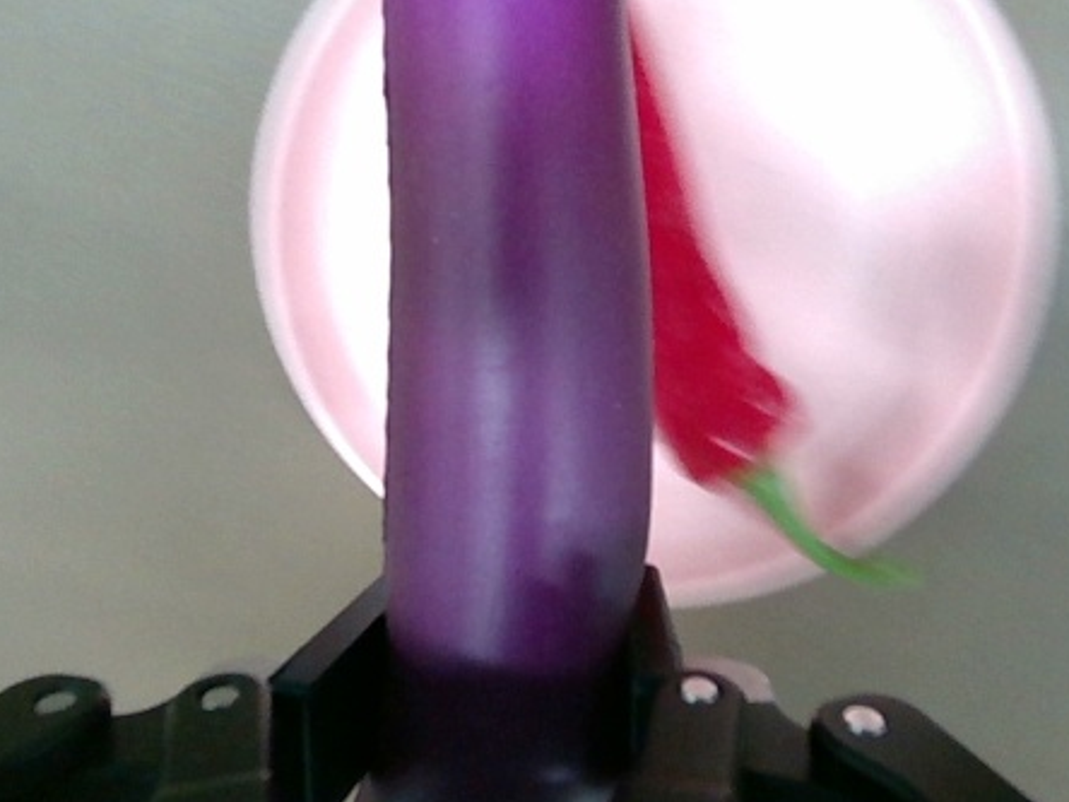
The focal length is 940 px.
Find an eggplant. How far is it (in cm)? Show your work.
Position in the image: (518, 350)
Edge pixels: (390, 286), (645, 293)
Apparent size = √((645 - 390)² + (293 - 286)²) = 255 px
Actual size ≈ 3.6 cm
Distance from the camera = focal length · actual size / apparent size = 940 · 3.6 / 255 = 13.3 cm
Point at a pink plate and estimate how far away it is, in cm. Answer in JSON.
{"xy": [848, 95], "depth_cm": 24.2}
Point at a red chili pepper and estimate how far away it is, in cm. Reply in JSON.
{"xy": [721, 408], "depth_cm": 23.4}
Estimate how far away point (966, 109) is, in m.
0.232
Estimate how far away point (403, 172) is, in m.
0.131
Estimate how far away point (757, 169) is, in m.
0.249
